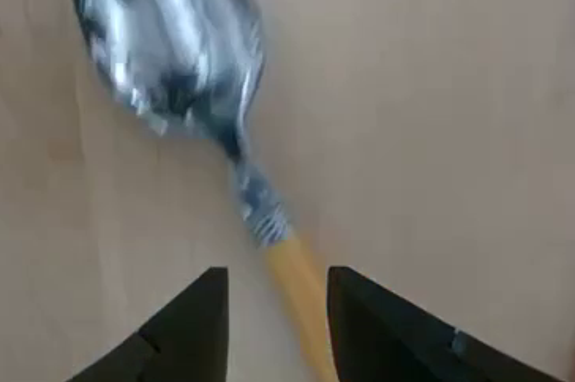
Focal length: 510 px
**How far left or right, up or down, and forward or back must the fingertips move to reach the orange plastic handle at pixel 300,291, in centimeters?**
1.2 cm to the right, 2.6 cm down and 4.1 cm forward from the fingertips.

